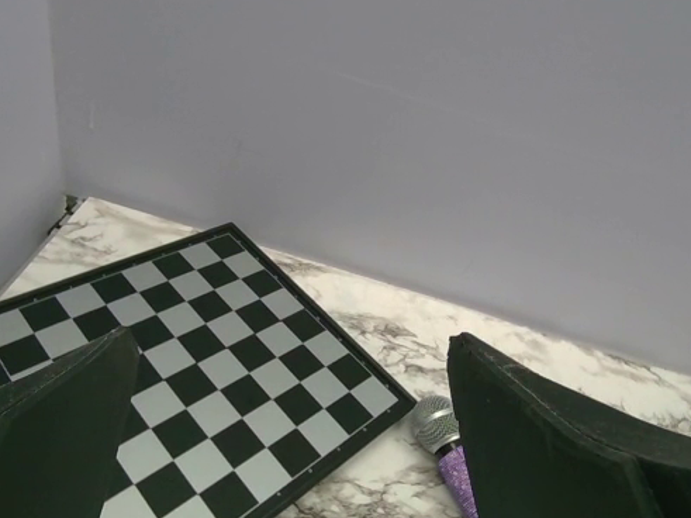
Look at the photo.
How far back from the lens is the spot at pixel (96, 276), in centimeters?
Around 56.1 cm
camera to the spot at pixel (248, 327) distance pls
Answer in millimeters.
Around 567 mm
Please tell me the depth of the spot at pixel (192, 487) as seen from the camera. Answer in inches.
Around 16.8 in
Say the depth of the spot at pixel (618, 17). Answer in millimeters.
Around 508 mm
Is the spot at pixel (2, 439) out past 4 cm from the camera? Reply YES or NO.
YES
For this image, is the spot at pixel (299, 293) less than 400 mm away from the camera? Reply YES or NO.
NO
